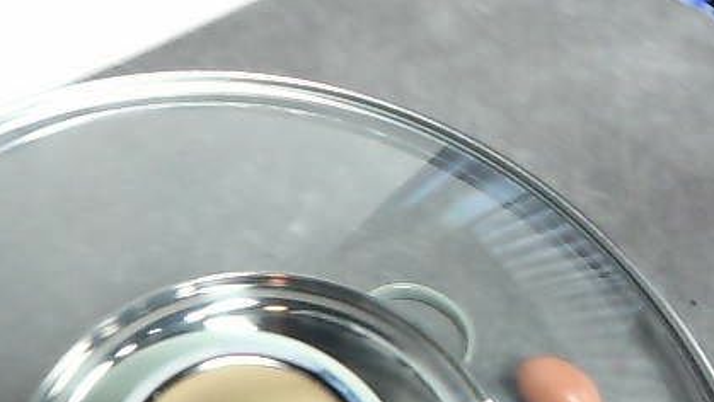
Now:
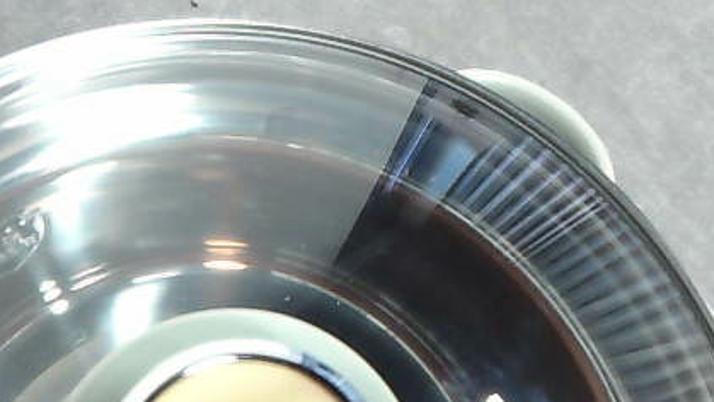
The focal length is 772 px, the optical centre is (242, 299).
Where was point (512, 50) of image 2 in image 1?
[467, 287]
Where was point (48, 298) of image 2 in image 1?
hidden
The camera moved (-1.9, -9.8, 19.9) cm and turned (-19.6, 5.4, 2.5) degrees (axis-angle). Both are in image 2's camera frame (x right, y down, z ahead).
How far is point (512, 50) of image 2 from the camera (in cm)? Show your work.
Same point in image 1: (467, 287)
Lens distortion: small
Without the rotation = (467, 287) rotated by (19.6, -5.4, -2.5) degrees = (395, 5)
Disparity in x = 395 - 512 = -117 px
Pixels from centre = 395 - 242 = 153 px
Depth = (focal length · move right - pixels from centre · move ahead) / disparity = (772 · (-1.9) - 153 · 19.9) / (-117) = (-1466.8 - 3044.7) / (-117) = -4511.5 / (-117) = 38.6 cm
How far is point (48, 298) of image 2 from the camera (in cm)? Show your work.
Same point in image 1: hidden, so can't triangulate
Estimated depth ≈ 19.4 cm
